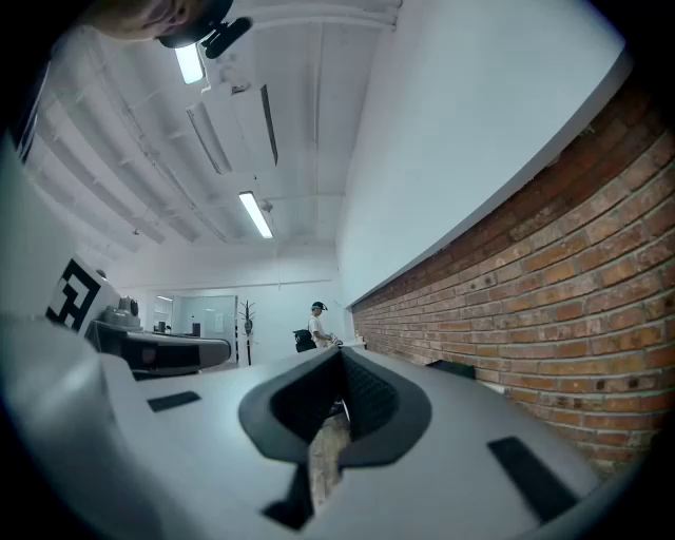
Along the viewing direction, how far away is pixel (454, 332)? 71.9 cm.
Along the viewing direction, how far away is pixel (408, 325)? 119.2 cm.
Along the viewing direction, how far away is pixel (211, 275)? 343.6 cm.
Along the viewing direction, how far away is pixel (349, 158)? 194.5 cm.
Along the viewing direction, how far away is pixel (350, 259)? 254.2 cm.
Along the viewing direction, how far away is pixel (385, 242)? 121.5 cm.
